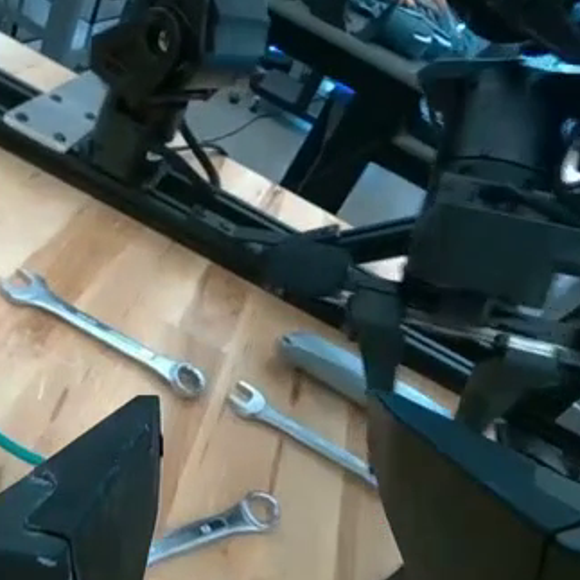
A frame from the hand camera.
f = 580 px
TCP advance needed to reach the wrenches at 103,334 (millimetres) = 211
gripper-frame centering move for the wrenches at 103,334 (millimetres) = left 72; down 64
